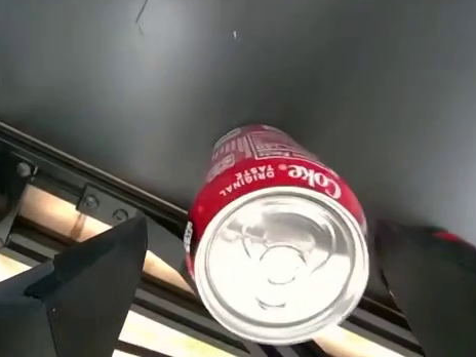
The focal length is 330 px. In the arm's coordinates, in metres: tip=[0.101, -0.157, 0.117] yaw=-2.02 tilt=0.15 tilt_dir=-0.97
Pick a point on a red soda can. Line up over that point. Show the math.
Red soda can: pixel (277, 243)
Spot straight below the gripper: (260, 233)
Error right in the image ≈ 0.004 m
Error up in the image ≈ 0.001 m
Image right, in the arm's axes = (cos(yaw), sin(yaw)) = (cos(-2.02), sin(-2.02)) = (-0.434, -0.901)
Image up, in the arm's axes = (-sin(yaw), cos(yaw)) = (0.901, -0.434)
Move = error right × image right + error up × image up = 0.004 × (-0.434, -0.901) + 0.001 × (0.901, -0.434) = (-0.001, -0.004) m
Goal = tip + move = (0.101, -0.157) + (-0.001, -0.004) = (0.100, -0.161) m
Distance to move = √((-0.001)² + (-0.004)²) = 0.004 m
Lined up before the move (within 0.02 m)? 0.004 < 0.02, so yes
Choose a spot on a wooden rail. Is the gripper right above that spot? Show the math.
Wooden rail: pixel (52, 209)
Spot straight below the gripper: (260, 233)
Error right in the image ≈ -0.123 m
Error up in the image ≈ -0.027 m (measured parallel to the ground, though from here the point appears above the landing spot)
Image right, in the arm's axes = (cos(yaw), sin(yaw)) = (cos(-2.02), sin(-2.02)) = (-0.434, -0.901)
Image up, in the arm's axes = (-sin(yaw), cos(yaw)) = (0.901, -0.434)
Move = error right × image right + error up × image up = -0.123 × (-0.434, -0.901) + (-0.027) × (0.901, -0.434) = (0.029, 0.123) m
Goal = tip + move = (0.101, -0.157) + (0.029, 0.123) = (0.130, -0.034) m
Distance to move = √(0.029² + 0.123²) = 0.126 m
Lined up (within 0.02 m)? 0.126 ≥ 0.02, so no
